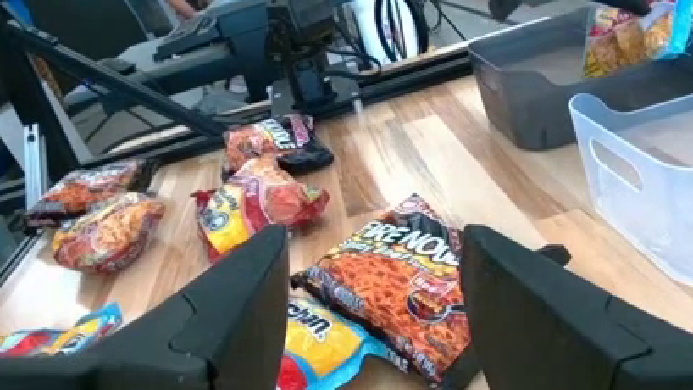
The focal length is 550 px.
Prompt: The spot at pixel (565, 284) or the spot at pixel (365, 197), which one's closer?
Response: the spot at pixel (565, 284)

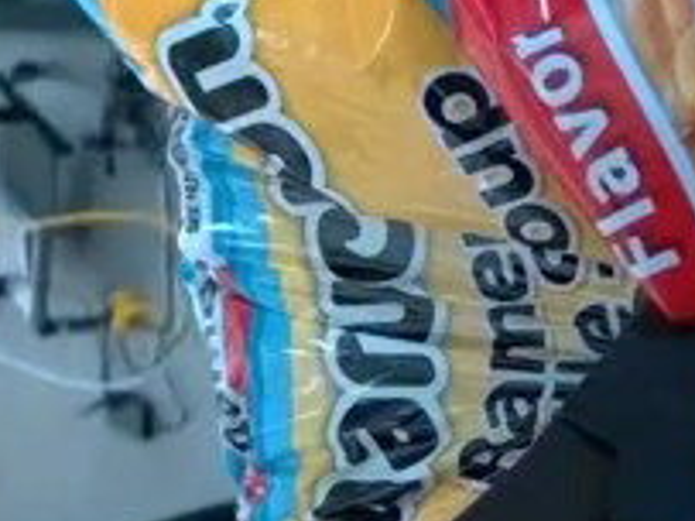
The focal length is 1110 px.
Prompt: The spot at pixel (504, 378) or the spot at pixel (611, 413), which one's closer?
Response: the spot at pixel (611, 413)

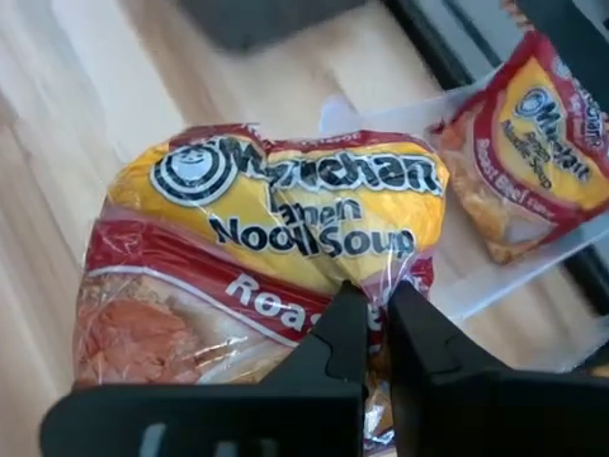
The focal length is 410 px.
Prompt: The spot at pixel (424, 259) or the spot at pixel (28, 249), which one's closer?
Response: the spot at pixel (424, 259)

